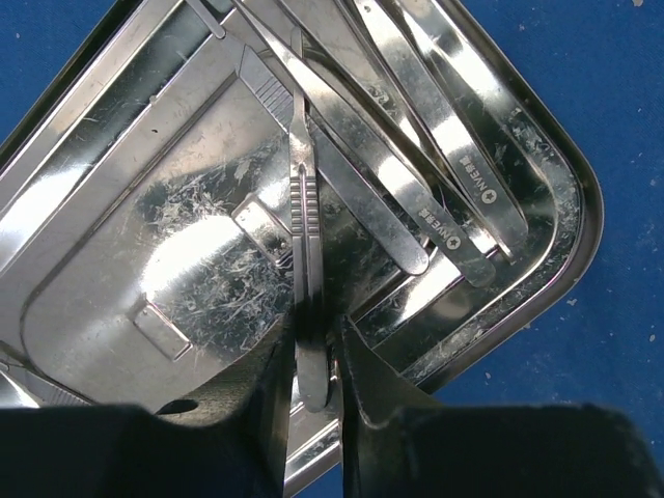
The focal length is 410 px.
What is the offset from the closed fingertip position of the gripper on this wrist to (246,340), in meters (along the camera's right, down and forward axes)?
(-0.028, 0.010, 0.008)

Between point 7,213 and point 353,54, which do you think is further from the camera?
point 7,213

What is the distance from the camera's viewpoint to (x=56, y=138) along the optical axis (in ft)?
0.473

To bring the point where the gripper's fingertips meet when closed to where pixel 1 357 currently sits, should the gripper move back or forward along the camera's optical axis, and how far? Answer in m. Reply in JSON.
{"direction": "forward", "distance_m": 0.021}

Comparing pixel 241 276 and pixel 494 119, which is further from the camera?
pixel 241 276

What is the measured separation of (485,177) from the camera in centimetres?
13.2

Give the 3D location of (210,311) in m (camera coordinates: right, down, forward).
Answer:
(-0.049, 0.023, 0.155)

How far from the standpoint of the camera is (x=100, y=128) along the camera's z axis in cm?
14.3

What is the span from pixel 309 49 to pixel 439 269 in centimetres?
8.5

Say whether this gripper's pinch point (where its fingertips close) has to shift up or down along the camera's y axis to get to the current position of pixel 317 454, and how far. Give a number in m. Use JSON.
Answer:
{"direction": "down", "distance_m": 0.057}

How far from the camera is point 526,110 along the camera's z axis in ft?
0.416

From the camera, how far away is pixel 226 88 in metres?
0.136

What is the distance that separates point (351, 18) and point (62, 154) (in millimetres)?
113

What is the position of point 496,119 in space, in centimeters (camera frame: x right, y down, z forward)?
(5.0, -4.2, 12.8)

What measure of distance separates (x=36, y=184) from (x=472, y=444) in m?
0.176

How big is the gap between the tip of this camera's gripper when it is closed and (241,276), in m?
0.032

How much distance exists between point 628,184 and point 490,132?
4.9cm

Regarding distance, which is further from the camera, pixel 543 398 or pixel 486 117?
pixel 543 398

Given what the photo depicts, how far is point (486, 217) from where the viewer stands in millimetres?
135

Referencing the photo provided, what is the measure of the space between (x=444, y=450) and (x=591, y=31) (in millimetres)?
142

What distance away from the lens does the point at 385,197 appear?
0.140 m

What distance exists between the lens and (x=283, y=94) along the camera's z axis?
5.27 inches

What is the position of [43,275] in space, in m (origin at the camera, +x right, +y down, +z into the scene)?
(-0.117, 0.009, 0.159)

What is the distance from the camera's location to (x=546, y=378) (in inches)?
5.85

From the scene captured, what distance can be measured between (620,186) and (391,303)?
0.085 metres
